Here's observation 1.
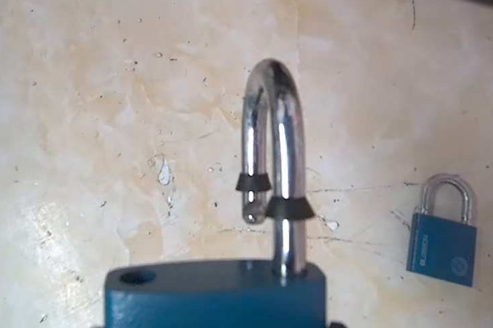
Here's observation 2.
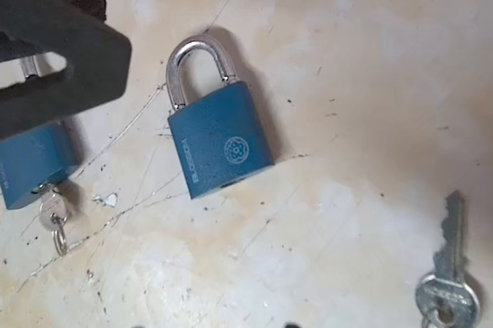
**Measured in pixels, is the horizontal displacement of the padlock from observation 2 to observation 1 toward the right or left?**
right

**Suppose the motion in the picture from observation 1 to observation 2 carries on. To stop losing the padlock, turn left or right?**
left

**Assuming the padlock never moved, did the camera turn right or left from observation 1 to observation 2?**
right

